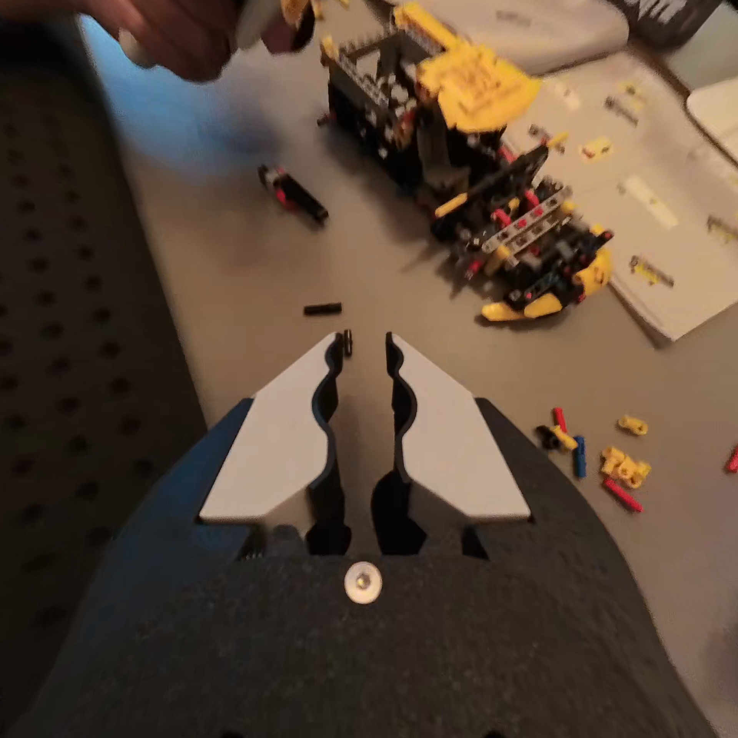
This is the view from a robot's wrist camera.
For this image, determine the depth of the yellow-and-black model at x=463, y=160.
A. 21.9cm
B. 10.4cm
C. 4.9cm
D. 2.3cm
Answer: A.
Compare the depth of the spot at pixel x=42, y=344 and the spot at pixel x=50, y=38. Which is farther?
A. the spot at pixel x=42, y=344
B. the spot at pixel x=50, y=38
Answer: B.
Estimate the distance between the camera and the grey table at x=239, y=259.
A. 36.3cm
B. 62.9cm
C. 20.9cm
Answer: C.
whats closer to the camera the spot at pixel x=561, y=412 or the spot at pixel x=158, y=374
A. the spot at pixel x=158, y=374
B. the spot at pixel x=561, y=412
Answer: A.
How far does the camera sit from the spot at pixel x=119, y=187?
A. 20.2cm
B. 11.8cm
C. 34.5cm
Answer: A.
